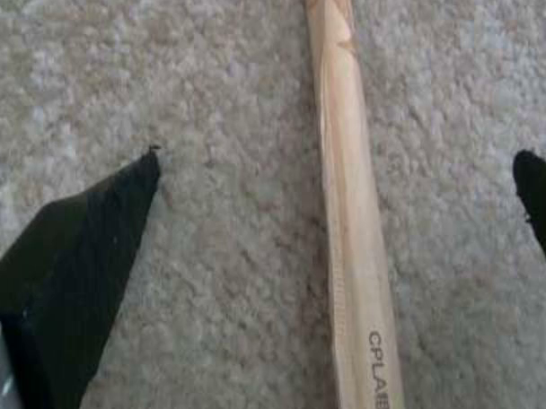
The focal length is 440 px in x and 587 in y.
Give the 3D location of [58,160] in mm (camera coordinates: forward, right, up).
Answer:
(123, -59, 9)

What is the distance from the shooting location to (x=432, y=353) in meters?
0.112

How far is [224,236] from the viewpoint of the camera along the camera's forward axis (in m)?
0.119

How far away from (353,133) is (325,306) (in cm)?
3.5

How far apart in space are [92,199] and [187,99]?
0.158 feet

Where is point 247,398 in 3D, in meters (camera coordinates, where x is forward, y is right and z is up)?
(0.106, -0.006, -0.035)

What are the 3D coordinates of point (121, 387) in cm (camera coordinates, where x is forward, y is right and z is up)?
(10.5, -3.5, -3.2)

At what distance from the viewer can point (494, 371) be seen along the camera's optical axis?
4.40 inches

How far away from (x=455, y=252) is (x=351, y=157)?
3.9 cm

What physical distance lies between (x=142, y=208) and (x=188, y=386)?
35 millimetres

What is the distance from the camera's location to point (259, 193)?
0.125 metres

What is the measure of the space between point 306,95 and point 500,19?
0.083 metres

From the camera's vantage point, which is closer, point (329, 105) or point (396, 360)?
point (396, 360)

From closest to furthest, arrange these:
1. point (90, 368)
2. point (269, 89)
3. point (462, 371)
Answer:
point (90, 368) → point (462, 371) → point (269, 89)

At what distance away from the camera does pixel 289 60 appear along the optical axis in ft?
0.465

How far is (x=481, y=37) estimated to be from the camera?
6.00 inches

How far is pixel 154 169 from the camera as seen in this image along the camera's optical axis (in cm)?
11.9

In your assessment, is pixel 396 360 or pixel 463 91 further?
pixel 463 91

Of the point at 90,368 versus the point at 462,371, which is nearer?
the point at 90,368

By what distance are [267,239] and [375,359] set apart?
0.128 ft

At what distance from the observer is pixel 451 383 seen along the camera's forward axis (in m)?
0.110

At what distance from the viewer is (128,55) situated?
0.450ft

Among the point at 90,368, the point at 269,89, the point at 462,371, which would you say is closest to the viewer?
the point at 90,368
